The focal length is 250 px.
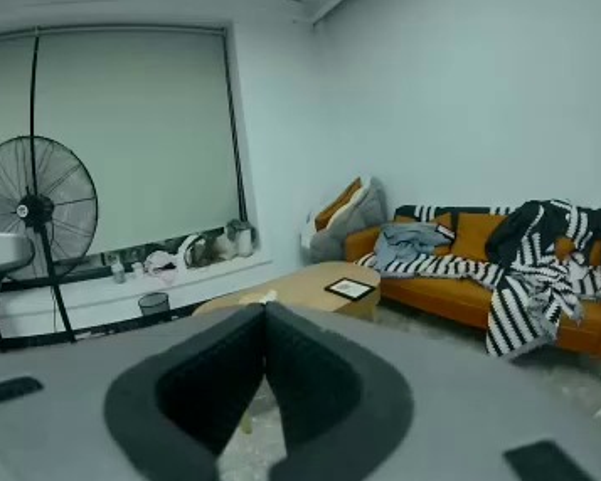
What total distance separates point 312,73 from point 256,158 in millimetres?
1079

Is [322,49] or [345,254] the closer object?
[345,254]

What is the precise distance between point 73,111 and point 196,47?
1.192m

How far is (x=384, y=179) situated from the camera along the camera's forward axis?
2136mm

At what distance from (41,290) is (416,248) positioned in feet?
9.232

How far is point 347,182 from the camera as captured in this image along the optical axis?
248.9 cm

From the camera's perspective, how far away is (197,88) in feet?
5.986

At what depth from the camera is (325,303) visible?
116.1 centimetres

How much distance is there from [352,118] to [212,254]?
5.722 feet

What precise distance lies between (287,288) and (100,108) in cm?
191.3

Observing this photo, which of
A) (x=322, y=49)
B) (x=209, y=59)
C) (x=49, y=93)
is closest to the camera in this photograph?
(x=49, y=93)

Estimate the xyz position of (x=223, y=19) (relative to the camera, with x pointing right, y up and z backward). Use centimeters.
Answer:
(-63.9, 189.5, -161.7)

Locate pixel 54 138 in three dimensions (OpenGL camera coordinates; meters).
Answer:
(-1.838, 0.680, -1.296)

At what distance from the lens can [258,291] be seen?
53.40 inches

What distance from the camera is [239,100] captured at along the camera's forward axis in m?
1.891

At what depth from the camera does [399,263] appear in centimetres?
163.7

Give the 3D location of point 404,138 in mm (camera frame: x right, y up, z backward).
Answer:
(841, 770, -1852)

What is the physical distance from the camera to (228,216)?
2252 mm

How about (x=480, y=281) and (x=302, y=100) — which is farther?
(x=302, y=100)

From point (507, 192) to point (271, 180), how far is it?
5.732 ft

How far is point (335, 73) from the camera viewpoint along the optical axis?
213.1cm

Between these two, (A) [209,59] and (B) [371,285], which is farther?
(A) [209,59]

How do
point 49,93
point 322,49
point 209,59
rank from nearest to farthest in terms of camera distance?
point 49,93 < point 209,59 < point 322,49
